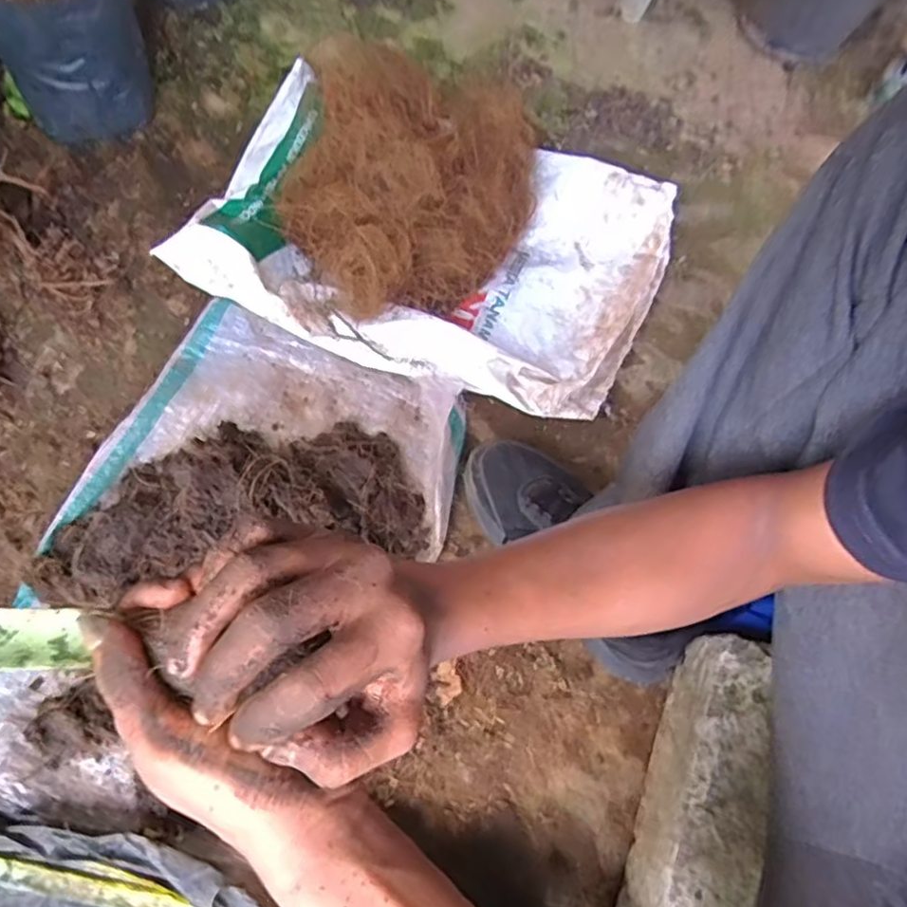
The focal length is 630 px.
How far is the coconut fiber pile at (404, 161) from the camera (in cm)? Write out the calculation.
Edges: (369, 40), (369, 321)
Real span ≈ 28.9 cm
Span in the image = 321 − 40 = 281 px
Depth = focal length × real span / span in the image = 630 × 28.9 / 281 = 64.8 cm
